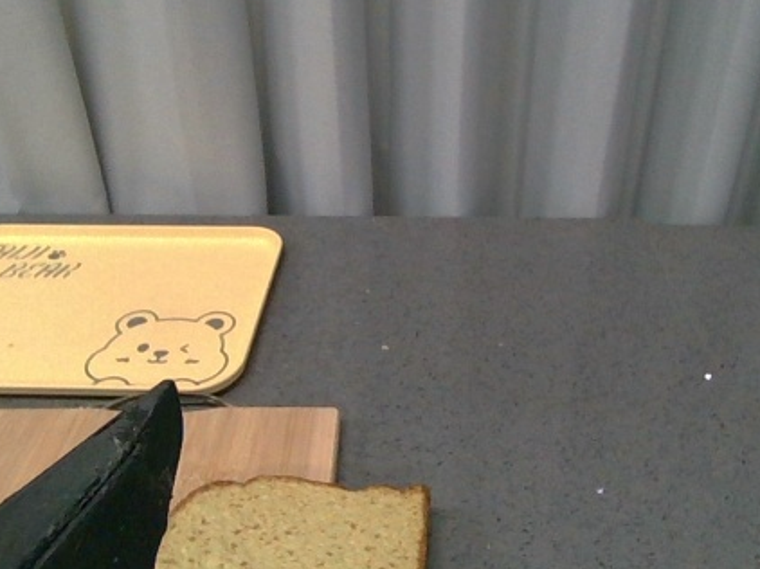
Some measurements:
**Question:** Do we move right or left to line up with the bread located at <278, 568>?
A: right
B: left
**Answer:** B

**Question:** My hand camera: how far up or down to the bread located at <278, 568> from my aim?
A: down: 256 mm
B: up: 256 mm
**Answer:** A

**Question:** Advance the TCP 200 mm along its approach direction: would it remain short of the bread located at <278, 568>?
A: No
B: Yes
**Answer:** A

